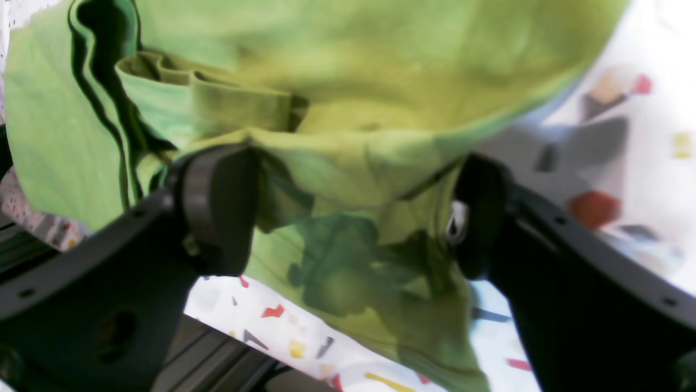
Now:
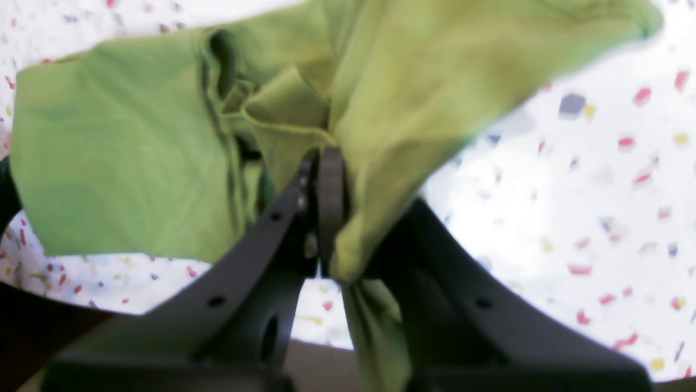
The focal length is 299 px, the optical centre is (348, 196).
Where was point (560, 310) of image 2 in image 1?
out of view
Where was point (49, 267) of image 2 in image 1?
hidden
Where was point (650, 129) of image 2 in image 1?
out of view
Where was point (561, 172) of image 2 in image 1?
out of view
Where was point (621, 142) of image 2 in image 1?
out of view
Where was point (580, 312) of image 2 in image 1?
out of view
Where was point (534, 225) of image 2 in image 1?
out of view
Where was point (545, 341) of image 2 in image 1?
on the gripper
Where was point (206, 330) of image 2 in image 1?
on the gripper
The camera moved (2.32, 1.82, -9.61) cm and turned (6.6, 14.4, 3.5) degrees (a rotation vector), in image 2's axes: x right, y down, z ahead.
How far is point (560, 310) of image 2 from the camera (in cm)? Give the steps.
In image 1: out of view, so can't triangulate
Estimated depth ≈ 20.1 cm
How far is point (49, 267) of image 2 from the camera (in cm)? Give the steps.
In image 1: hidden, so can't triangulate
Estimated depth ≈ 31.0 cm
